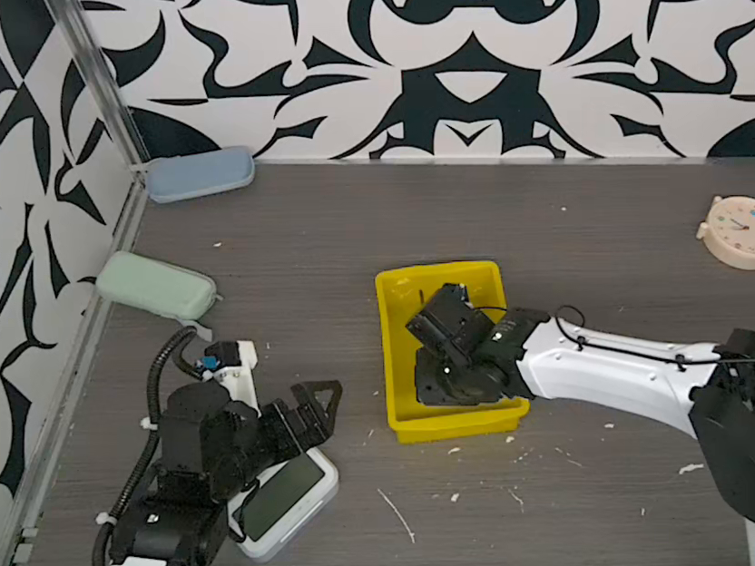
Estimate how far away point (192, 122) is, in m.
1.211
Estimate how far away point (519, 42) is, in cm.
109.9
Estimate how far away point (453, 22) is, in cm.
107.4
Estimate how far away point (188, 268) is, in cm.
105.7
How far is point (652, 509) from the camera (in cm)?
85.1
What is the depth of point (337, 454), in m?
0.895
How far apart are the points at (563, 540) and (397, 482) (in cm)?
21.4
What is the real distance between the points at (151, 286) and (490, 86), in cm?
62.8
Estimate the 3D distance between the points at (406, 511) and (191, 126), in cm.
75.8
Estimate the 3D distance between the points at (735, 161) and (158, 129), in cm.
104.6
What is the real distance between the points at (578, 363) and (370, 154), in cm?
76.6
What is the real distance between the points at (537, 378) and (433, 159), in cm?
71.6
